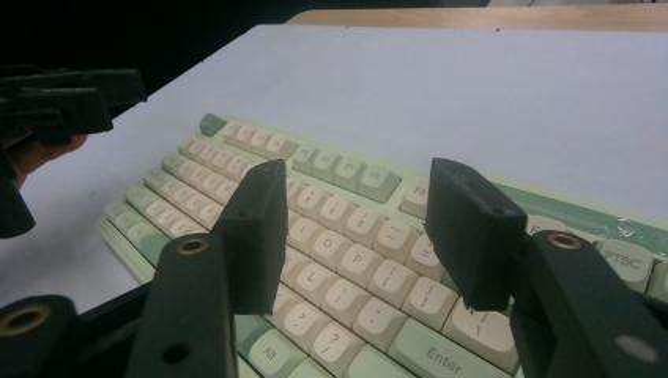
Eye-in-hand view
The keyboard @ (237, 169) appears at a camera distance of 24.1 centimetres.
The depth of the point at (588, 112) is 23.1 centimetres.
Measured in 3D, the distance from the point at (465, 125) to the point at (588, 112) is 7.8 centimetres.
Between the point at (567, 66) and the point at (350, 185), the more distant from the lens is the point at (567, 66).
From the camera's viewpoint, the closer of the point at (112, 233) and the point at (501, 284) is the point at (501, 284).
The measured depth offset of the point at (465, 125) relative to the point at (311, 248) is 7.7 centimetres.
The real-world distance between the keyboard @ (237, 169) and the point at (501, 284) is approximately 19.8 centimetres.
